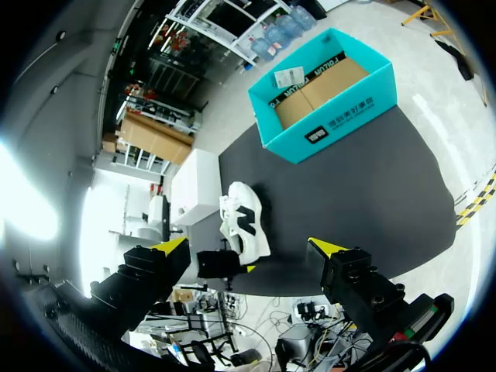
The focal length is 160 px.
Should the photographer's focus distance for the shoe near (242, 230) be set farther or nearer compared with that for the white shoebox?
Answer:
Nearer.
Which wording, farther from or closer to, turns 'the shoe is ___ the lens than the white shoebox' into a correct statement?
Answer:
Closer to.
